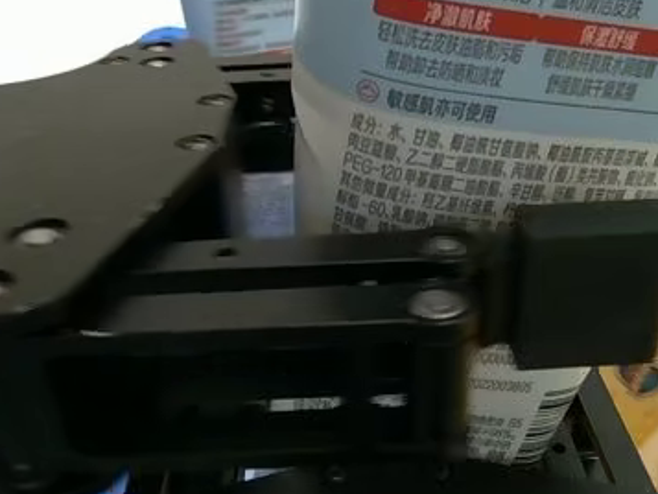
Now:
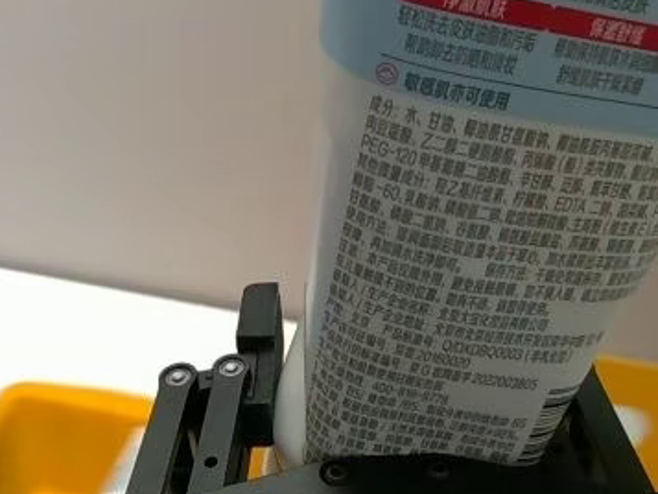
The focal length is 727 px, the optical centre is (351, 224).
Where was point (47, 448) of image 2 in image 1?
hidden
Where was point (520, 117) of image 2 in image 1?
moved
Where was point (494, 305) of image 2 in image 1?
moved
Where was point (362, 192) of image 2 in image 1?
moved
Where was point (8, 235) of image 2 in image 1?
out of view
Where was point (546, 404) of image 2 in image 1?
on the gripper
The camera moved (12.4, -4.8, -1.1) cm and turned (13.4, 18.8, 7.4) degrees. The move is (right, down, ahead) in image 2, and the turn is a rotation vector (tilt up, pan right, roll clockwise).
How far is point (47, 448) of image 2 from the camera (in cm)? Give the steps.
Same point in image 1: hidden, so can't triangulate
Depth ≈ 37.1 cm
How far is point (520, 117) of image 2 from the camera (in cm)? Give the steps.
Same point in image 1: it moved, so can't triangulate
Depth ≈ 9.2 cm
